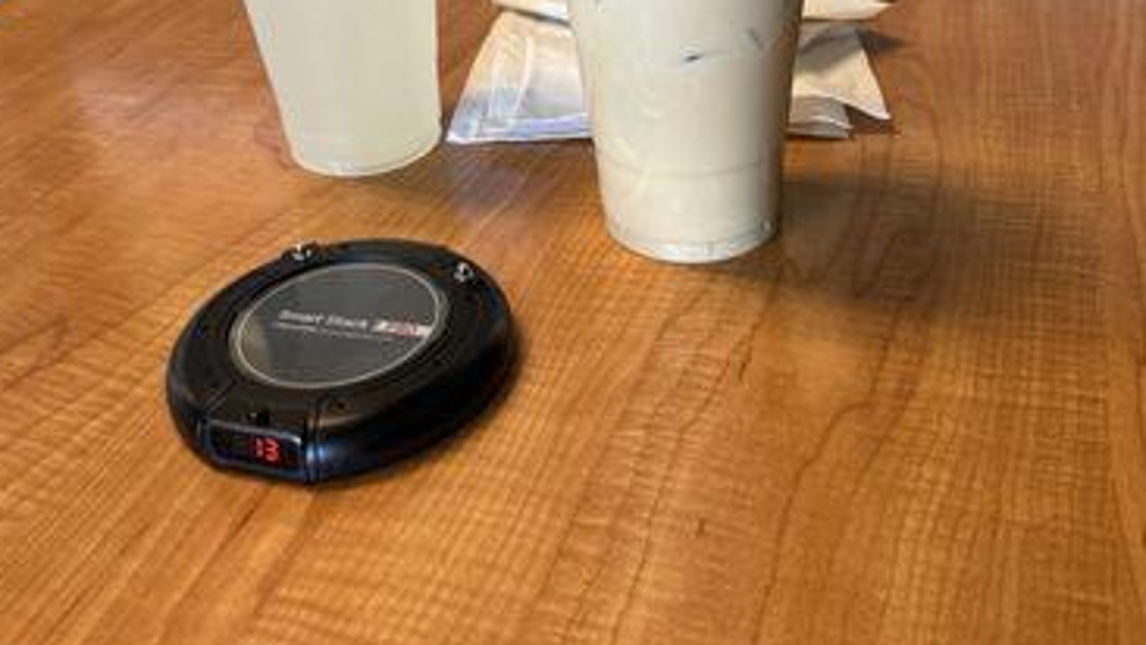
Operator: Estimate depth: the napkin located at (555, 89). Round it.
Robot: ~73 centimeters
